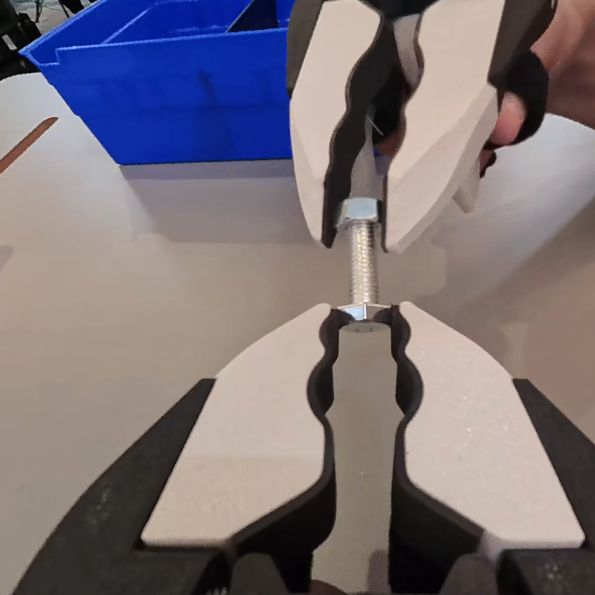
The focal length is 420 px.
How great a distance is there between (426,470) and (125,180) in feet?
1.423

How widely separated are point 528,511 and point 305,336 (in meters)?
0.066

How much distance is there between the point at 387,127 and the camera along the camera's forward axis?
0.193 meters

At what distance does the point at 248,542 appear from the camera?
0.203 ft

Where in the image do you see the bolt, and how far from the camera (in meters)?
[364, 271], 0.129 meters

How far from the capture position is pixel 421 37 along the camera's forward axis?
14.0 cm

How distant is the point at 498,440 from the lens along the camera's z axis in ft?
0.232

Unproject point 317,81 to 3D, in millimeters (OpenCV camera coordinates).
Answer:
(9, -73, 155)

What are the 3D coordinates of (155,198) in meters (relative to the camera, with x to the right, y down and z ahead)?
(-0.118, -0.082, 0.406)

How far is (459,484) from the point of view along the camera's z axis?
0.064 metres

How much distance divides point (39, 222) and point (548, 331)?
422 millimetres

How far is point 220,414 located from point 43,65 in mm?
403

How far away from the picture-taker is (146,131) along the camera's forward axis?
417 mm

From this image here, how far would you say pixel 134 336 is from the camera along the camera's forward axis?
29.2cm

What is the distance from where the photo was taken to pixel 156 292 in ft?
1.040
